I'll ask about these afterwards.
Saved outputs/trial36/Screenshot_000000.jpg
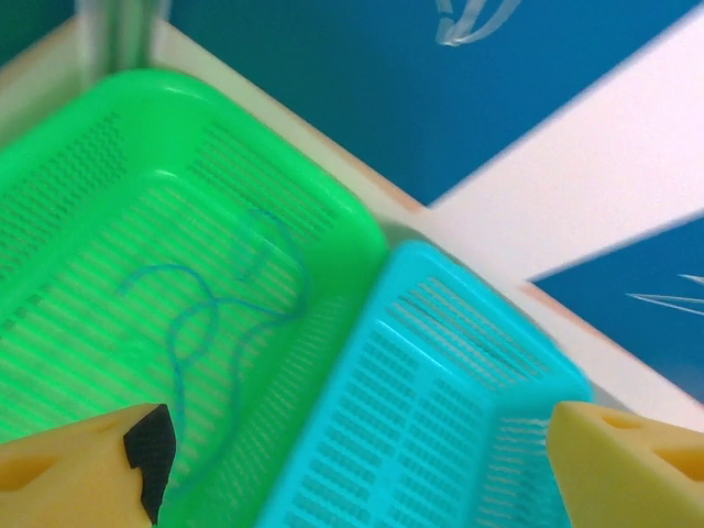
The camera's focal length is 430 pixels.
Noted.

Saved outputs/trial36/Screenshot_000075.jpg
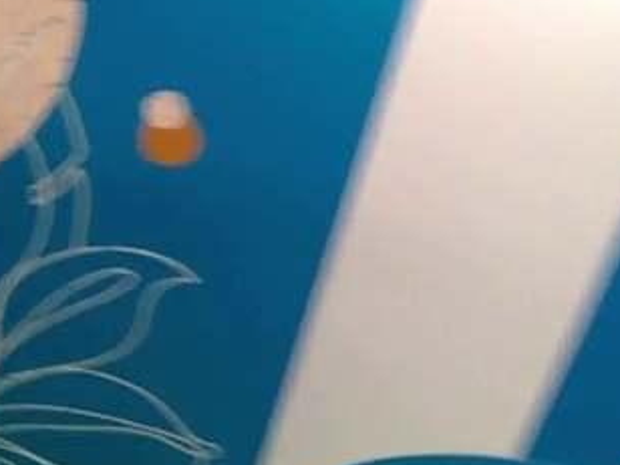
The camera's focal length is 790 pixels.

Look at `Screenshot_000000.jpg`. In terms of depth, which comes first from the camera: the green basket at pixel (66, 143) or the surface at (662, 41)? the surface at (662, 41)
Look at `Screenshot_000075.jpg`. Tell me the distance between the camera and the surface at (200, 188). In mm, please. around 356 mm
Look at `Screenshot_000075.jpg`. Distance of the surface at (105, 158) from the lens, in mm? around 349 mm
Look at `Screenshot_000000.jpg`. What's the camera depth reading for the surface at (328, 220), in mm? around 390 mm
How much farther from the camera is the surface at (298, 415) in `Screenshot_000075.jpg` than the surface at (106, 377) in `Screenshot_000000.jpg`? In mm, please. 71 mm
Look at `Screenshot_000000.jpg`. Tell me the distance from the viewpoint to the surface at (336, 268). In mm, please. around 408 mm
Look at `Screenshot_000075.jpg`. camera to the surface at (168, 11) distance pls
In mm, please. around 331 mm
